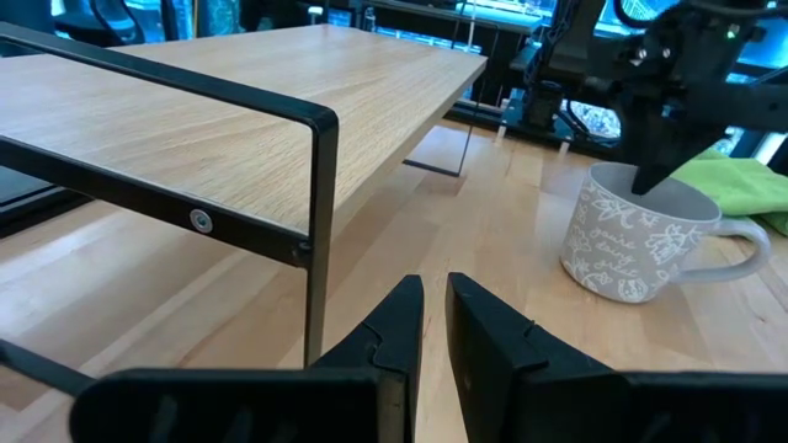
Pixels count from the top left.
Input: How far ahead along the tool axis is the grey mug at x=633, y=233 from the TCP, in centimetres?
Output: 20.2 cm
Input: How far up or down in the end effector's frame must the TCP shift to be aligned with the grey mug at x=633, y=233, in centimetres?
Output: down 5.9 cm
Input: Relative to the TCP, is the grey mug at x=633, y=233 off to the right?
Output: yes
